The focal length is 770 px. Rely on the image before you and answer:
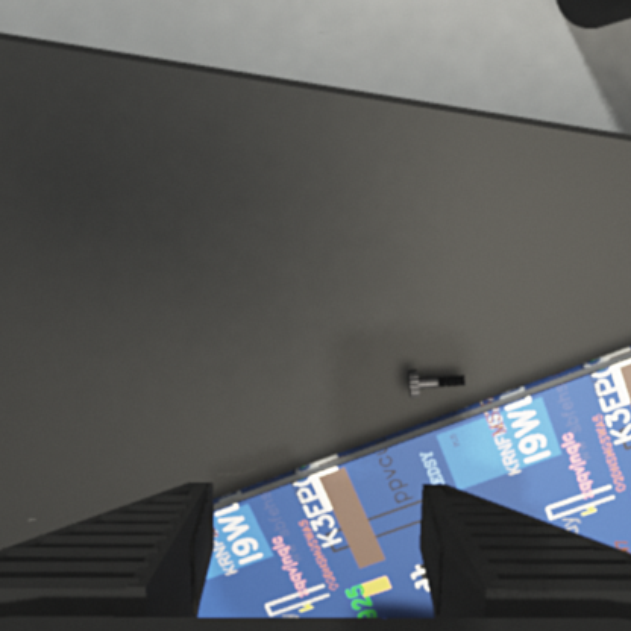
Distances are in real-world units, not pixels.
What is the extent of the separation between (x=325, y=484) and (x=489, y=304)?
0.275ft

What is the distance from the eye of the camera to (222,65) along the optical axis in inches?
36.53

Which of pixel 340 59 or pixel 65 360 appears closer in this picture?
pixel 65 360

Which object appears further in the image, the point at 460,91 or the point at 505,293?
the point at 460,91

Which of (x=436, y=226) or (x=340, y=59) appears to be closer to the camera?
(x=436, y=226)

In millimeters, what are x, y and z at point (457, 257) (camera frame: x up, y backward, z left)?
(19, -255, -47)

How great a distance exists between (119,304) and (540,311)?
5.60 inches

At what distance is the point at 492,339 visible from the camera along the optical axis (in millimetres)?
262

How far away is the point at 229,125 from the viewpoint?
9.71 inches

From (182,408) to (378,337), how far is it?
0.073 m

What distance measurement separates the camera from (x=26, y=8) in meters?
0.919

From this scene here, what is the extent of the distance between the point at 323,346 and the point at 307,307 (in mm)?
15

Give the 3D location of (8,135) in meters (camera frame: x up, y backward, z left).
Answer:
(0.057, -0.250, 0.097)

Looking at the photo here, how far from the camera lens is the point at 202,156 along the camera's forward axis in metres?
0.249

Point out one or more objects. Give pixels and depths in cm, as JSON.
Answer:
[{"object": "bolt", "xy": [431, 382], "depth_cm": 26.0}]

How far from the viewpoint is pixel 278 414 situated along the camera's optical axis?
27.2 centimetres

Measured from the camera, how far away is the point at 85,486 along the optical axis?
28.2cm

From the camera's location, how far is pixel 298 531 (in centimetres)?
27.2
